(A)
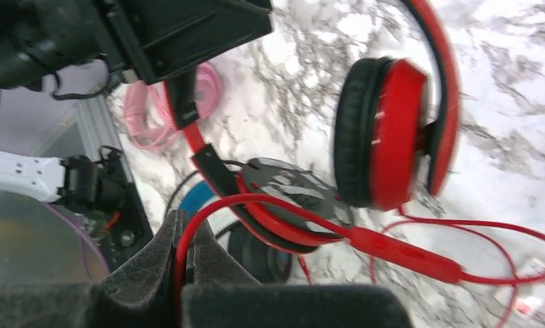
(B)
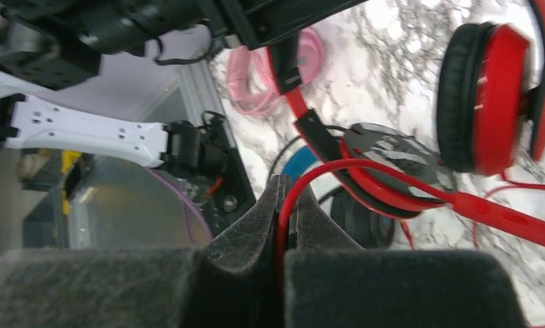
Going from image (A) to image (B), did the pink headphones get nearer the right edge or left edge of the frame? right edge
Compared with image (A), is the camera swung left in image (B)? yes
